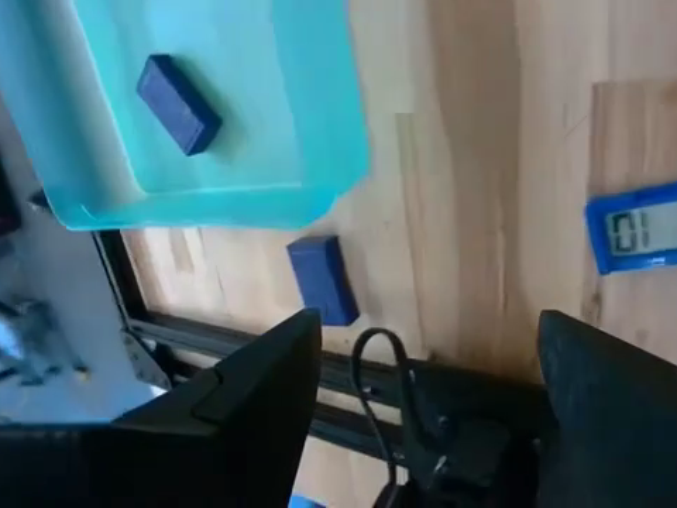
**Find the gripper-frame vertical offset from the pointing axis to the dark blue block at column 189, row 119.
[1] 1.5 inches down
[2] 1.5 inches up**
2

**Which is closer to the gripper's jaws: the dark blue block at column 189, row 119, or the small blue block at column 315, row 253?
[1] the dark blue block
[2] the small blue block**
2

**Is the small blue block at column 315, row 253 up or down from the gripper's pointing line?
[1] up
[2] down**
2

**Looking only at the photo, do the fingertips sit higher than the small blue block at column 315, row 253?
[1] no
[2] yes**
1

